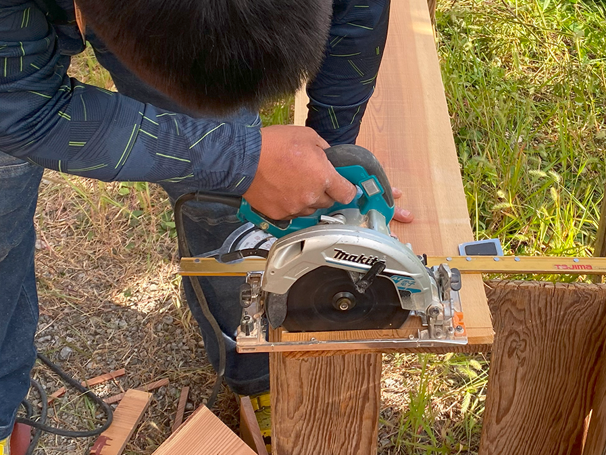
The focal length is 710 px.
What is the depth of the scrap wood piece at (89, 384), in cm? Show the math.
Edges: (48, 397), (125, 370)
True size ≈ 29.9 cm
Apparent size = √((125 - 48)² + (397 - 370)²) = 82 px
Depth = focal length · true size / apparent size = 710 · 29.9 / 82 = 258.9 cm
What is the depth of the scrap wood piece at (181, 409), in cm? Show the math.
Edges: (186, 386), (175, 430)
True size ≈ 15.9 cm
Apparent size = √((186 - 175)² + (430 - 386)²) = 45 px
Depth = focal length · true size / apparent size = 710 · 15.9 / 45 = 250.9 cm
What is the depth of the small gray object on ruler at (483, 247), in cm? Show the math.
Edges: (458, 247), (501, 247)
True size ≈ 11.3 cm
Apparent size = 501 - 458 = 43 px
Depth = focal length · true size / apparent size = 710 · 11.3 / 43 = 186.6 cm
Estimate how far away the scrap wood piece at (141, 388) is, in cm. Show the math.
Edges: (105, 402), (169, 380)
True size ≈ 24.6 cm
Apparent size = √((169 - 105)² + (402 - 380)²) = 68 px
Depth = focal length · true size / apparent size = 710 · 24.6 / 68 = 256.9 cm
